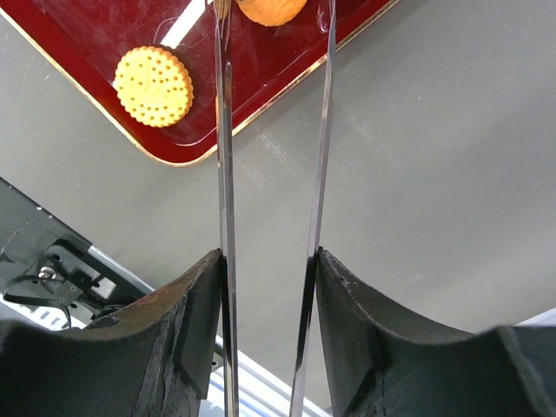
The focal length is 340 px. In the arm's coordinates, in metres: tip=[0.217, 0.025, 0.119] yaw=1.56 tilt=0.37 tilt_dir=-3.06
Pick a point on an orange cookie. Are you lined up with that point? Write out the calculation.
Orange cookie: pixel (269, 13)
Going straight down, the gripper lands at: (276, 164)
Offset right in the image ≈ -0.004 m
Offset up in the image ≈ 0.094 m
Image right, in the arm's axes = (cos(yaw), sin(yaw)) = (cos(1.56), sin(1.56)) = (0.011, 1.000)
Image up, in the arm's axes = (-sin(yaw), cos(yaw)) = (-1.000, 0.011)
Move = offset right · image right + offset up · image up = -0.004 · (0.011, 1.000) + 0.094 · (-1.000, 0.011) = (-0.094, -0.003) m
Target = tip + move = (0.217, 0.025) + (-0.094, -0.003) = (0.123, 0.022) m
Distance to move = √((-0.094)² + (-0.003)²) = 0.094 m
Lined up (within 0.02 m)? 0.094 ≥ 0.02, so no
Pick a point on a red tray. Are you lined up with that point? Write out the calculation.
Red tray: pixel (83, 36)
Going straight down, the gripper lands at: (276, 164)
Offset right in the image ≈ -0.119 m
Offset up in the image ≈ 0.081 m
Image right, in the arm's axes = (cos(yaw), sin(yaw)) = (cos(1.56), sin(1.56)) = (0.011, 1.000)
Image up, in the arm's axes = (-sin(yaw), cos(yaw)) = (-1.000, 0.011)
Move = offset right · image right + offset up · image up = -0.119 · (0.011, 1.000) + 0.081 · (-1.000, 0.011) = (-0.082, -0.118) m
Target = tip + move = (0.217, 0.025) + (-0.082, -0.118) = (0.135, -0.093) m
Distance to move = √((-0.082)² + (-0.118)²) = 0.144 m
Lined up (within 0.02 m)? 0.144 ≥ 0.02, so no
